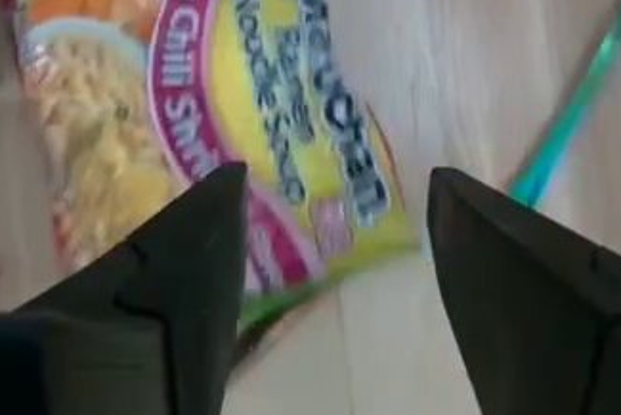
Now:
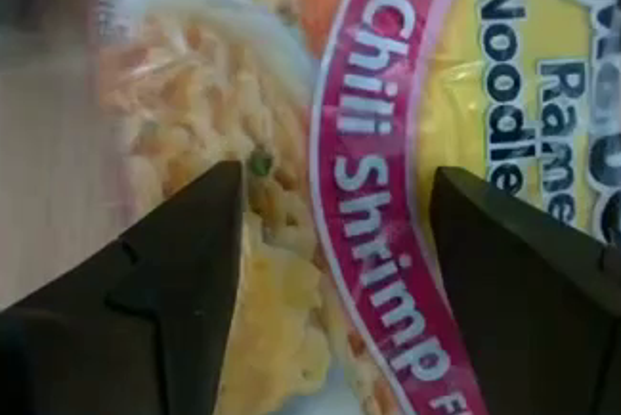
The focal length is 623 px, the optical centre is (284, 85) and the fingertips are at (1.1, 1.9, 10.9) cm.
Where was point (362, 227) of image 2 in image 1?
[186, 139]
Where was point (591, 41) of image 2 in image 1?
[301, 15]
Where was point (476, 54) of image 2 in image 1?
[235, 32]
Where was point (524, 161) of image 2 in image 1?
[276, 89]
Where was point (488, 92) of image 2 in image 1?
[246, 52]
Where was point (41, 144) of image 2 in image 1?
out of view
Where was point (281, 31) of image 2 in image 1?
[124, 38]
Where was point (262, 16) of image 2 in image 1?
[112, 32]
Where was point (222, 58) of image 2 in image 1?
[92, 59]
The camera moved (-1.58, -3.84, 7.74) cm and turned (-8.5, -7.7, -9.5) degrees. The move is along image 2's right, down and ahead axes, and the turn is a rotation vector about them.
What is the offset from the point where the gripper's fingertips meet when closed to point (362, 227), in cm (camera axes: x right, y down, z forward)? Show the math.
In image 1: (186, 139)
Lens distortion: small
Corrected for the turn = (186, 139) rotated by (8.5, 7.7, 9.5) degrees = (270, 37)
Parallax in y = 37 − 227 = -190 px
Pixels from centre = 37 − 85 = -48 px
Depth = (focal length × move down − pixels from centre × move ahead) ÷ parallax = (623 × (-3.84) − (-48) × 7.74) ÷ (-190) = (-2392.32 − (-371.52)) ÷ (-190) = -2020.8 ÷ (-190) = 10.6 cm
Right of the camera = (x − centre x) × depth ÷ focal length = (362 − 284) × 10.6 ÷ 623 = 1.3 cm
Down from the camera = (y − centre y) × depth ÷ focal length = (227 − 85) × 10.6 ÷ 623 = 2.4 cm
Offset = (right, down, depth) − fingertips = (1.3, 2.4, 10.6) − (1.1, 1.9, 10.9) = (0.2, 0.5, -0.3) cm
Would the fingertips close on that exact spot? yes
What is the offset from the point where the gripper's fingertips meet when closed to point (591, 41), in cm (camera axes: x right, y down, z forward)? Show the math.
In image 1: (301, 15)
Lens distortion: small
Corrected for the turn = (301, 15) rotated by (8.5, 7.7, 9.5) degrees = (407, -71)
Parallax in x = 407 − 591 = -184 px
Pixels from centre = 407 − 284 = 123 px
Depth = (focal length × move right − pixels from centre × move ahead) ÷ parallax = (623 × (-1.58) − 123 × 7.74) ÷ (-184) = (-984.34 − 952.02) ÷ (-184) = -1936.36 ÷ (-184) = 10.5 cm
Right of the camera = (x − centre x) × depth ÷ focal length = (591 − 284) × 10.5 ÷ 623 = 5.2 cm
Down from the camera = (y − centre y) × depth ÷ focal length = (41 − 85) × 10.5 ÷ 623 = -0.7 cm
Offset = (right, down, depth) − fingertips = (5.2, -0.7, 10.5) − (1.1, 1.9, 10.9) = (4.1, -2.6, -0.4) cm
Would the fingertips close on that exact spot? no
